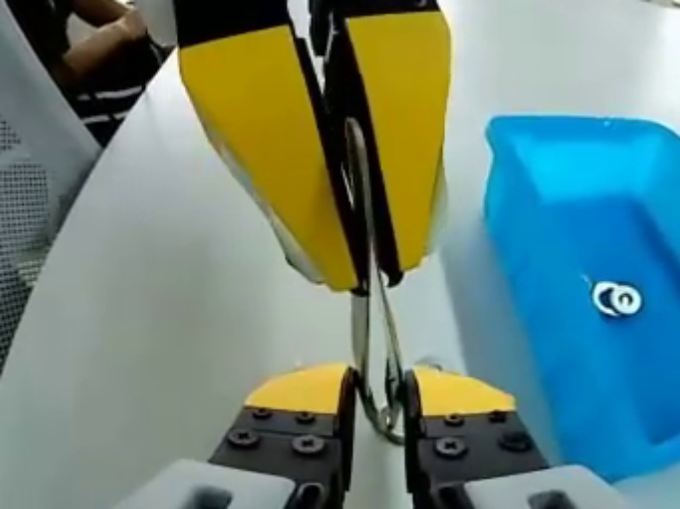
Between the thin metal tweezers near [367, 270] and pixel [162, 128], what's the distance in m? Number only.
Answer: 0.270
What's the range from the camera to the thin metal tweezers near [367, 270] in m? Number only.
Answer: 0.070
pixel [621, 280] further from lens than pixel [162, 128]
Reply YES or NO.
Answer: NO
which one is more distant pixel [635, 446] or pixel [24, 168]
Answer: pixel [24, 168]
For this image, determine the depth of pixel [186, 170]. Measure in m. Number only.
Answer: 0.249
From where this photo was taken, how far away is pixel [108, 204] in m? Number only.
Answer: 0.229
